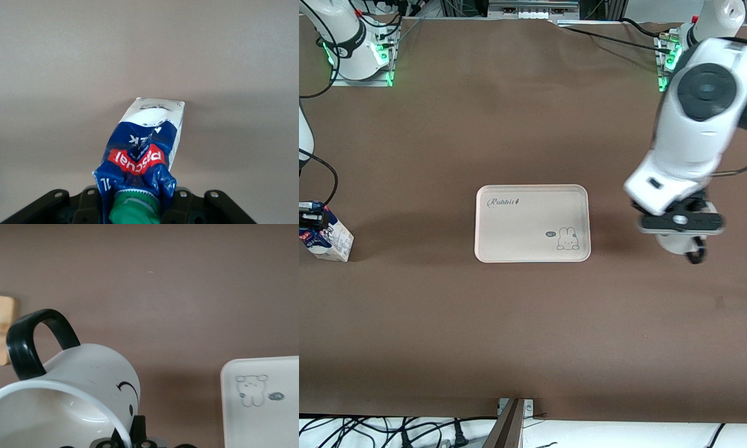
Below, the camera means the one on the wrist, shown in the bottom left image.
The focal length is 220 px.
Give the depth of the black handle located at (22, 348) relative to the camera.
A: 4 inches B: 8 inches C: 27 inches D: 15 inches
A: 4 inches
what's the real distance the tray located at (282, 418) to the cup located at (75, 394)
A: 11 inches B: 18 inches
B: 18 inches
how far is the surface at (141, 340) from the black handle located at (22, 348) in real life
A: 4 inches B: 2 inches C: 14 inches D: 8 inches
C: 14 inches
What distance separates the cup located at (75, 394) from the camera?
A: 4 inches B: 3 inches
A: 4 inches
